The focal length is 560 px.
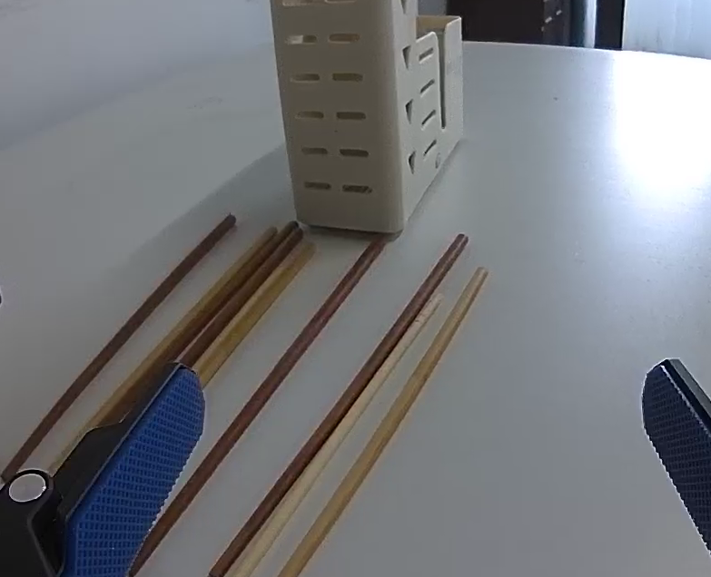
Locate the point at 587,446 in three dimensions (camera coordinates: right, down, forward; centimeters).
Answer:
(8.8, 6.4, 20.0)

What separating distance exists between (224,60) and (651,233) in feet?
2.856

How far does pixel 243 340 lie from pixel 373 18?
0.184 m

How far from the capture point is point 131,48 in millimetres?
885

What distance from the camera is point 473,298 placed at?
0.290m

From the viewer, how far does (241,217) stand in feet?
1.300

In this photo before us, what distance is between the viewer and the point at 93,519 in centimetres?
7.2

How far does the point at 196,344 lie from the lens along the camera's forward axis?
278mm

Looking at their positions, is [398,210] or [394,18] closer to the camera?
[394,18]

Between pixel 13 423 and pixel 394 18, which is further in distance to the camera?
pixel 394 18

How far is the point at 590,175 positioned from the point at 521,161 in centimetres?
6.1

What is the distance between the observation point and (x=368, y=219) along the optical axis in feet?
1.125

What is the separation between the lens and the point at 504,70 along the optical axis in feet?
2.358

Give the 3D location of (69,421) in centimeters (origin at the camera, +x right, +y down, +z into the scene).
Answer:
(-13.7, 6.6, 23.6)

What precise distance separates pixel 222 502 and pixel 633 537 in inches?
5.83

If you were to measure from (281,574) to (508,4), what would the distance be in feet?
7.690

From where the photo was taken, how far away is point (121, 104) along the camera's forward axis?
2.513 ft

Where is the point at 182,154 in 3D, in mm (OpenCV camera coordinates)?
(-176, -129, 530)

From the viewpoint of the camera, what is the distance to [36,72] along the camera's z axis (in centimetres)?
72.7

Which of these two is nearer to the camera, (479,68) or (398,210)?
(398,210)

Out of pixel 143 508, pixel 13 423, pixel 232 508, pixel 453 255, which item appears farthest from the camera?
pixel 453 255

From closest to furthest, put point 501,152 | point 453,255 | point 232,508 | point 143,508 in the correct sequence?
point 143,508 < point 232,508 < point 453,255 < point 501,152

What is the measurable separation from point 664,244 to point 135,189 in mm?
424
